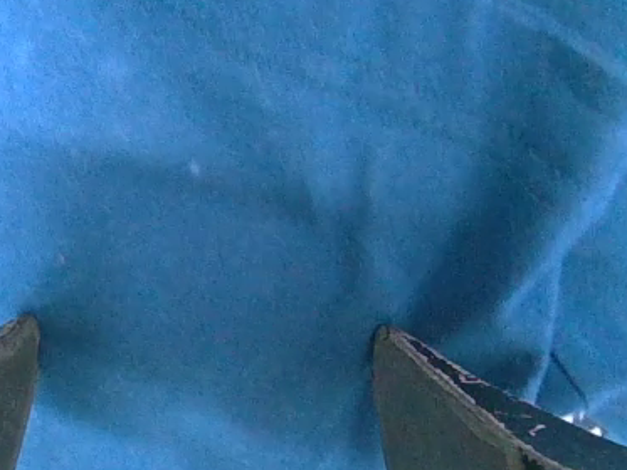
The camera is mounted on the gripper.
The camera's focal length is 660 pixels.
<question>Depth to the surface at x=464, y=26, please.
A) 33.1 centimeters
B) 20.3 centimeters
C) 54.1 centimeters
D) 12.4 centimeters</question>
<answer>D)</answer>
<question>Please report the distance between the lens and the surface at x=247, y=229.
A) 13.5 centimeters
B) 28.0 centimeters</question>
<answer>A)</answer>
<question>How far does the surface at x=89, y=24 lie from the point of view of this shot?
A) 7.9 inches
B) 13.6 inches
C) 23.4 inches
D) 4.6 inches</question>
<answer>D)</answer>
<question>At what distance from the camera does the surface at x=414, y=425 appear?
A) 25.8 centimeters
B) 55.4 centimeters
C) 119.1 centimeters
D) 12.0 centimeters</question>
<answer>D)</answer>
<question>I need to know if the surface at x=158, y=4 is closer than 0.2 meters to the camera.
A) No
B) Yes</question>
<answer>B)</answer>
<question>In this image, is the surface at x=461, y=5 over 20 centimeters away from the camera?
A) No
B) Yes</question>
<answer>A)</answer>
